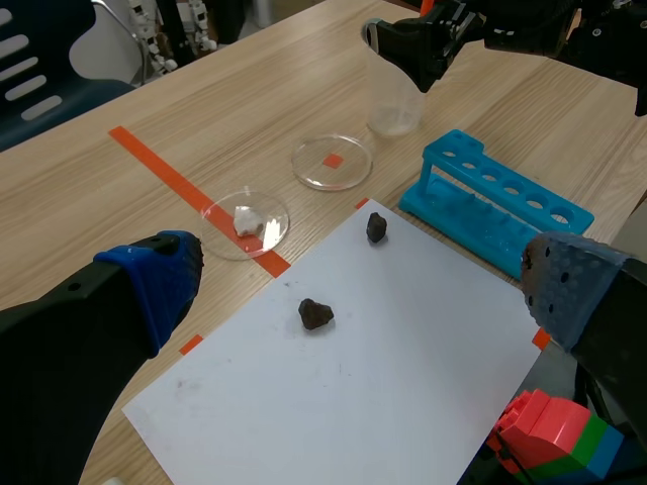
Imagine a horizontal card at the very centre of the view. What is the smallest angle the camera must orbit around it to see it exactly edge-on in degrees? 52
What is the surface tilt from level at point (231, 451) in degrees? 1
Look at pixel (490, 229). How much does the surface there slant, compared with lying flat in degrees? 1
